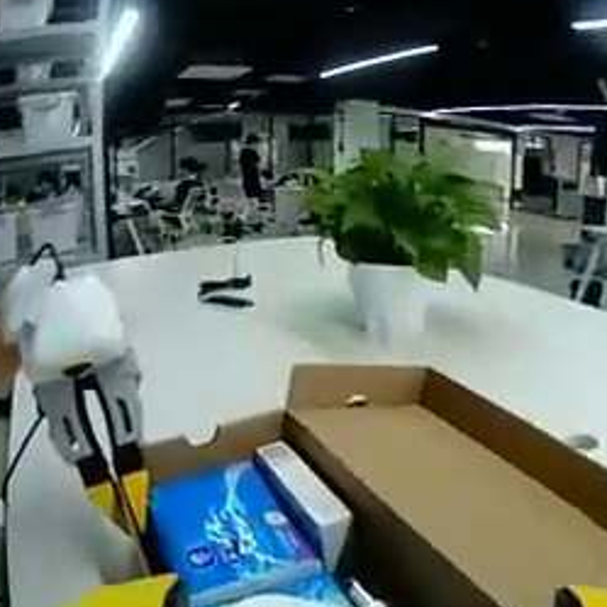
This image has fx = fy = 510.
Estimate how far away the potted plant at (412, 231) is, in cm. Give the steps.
Actual size: about 26.4 cm
Endpoints: (349, 264), (488, 193)
Size in the image = sqrt((488 - 349)^2 + (264 - 193)^2) = 156 px
Depth = focal length * actual size / size in the image = 510 * 26.4 / 156 = 86.3 cm
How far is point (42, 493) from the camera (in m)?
0.435
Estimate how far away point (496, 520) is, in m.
0.323
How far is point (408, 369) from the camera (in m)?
0.501
